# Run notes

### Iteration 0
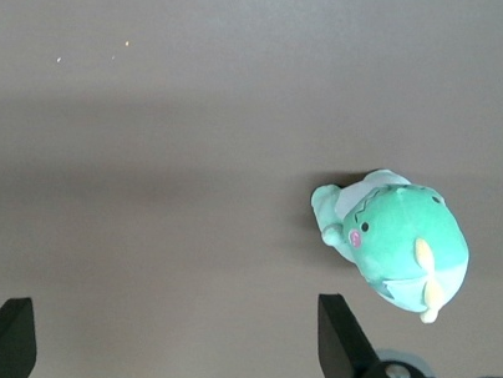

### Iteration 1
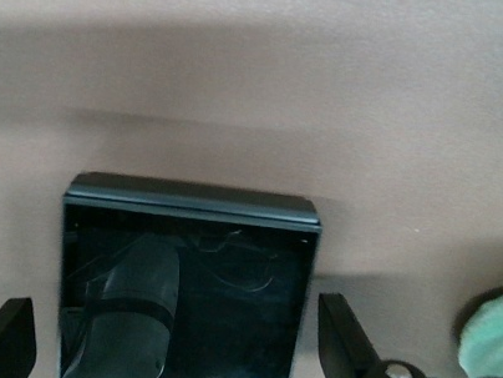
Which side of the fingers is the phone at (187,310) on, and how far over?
right by 0.2 inches

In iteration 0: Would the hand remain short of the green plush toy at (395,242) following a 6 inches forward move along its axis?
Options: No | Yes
Yes

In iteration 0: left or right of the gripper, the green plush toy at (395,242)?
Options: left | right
right

